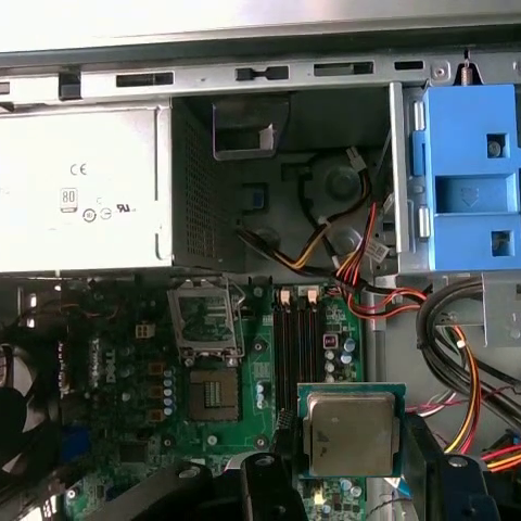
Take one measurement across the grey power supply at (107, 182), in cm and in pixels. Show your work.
Physical size ≈ 7.9 cm
Opposite edges: (106, 106), (109, 269)
Size in the image = √((109 - 106)² + (269 - 106)²) = 163 px
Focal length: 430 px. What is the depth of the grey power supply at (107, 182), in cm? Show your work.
Distance = focal length × physical size / size in the image = 430 × 7.9 / 163 = 20.8 cm
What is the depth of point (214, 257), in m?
0.27
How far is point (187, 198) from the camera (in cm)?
22.5
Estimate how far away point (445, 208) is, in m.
0.19
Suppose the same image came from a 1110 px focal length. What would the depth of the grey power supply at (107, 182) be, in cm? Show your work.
Distance = focal length × physical size / size in the image = 1110 × 7.9 / 163 = 53.8 cm
